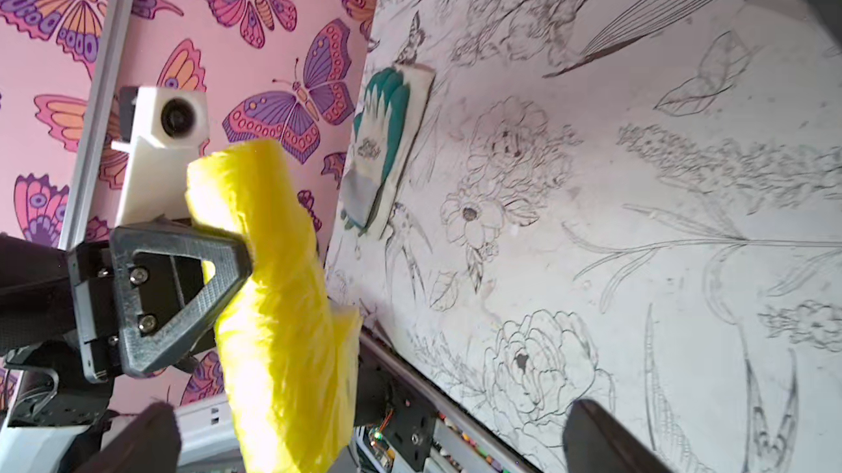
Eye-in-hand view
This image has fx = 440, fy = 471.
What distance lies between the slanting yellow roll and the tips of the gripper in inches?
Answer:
I'd put it at 3.9 inches.
